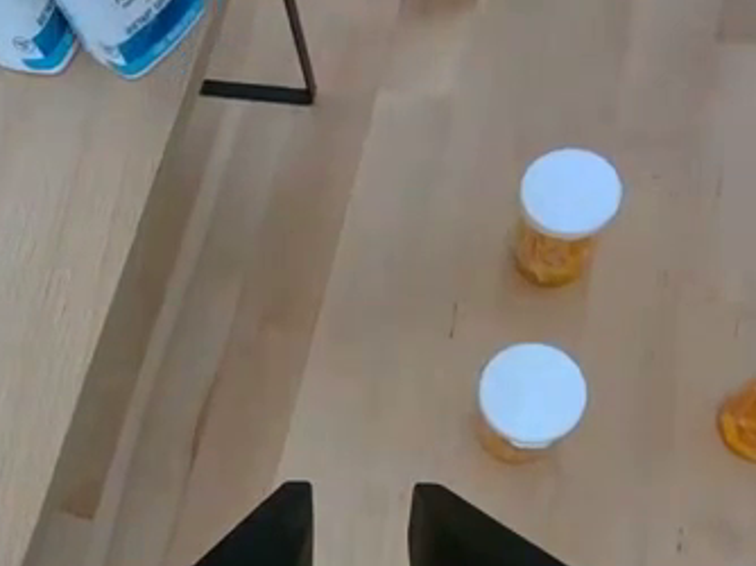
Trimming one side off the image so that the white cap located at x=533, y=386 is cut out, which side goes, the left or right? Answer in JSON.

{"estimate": "right"}

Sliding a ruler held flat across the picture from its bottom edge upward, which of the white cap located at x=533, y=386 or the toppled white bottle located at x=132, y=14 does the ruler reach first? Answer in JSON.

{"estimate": "the white cap"}

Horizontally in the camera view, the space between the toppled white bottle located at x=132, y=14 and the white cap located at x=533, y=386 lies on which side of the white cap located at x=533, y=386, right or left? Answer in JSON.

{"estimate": "left"}

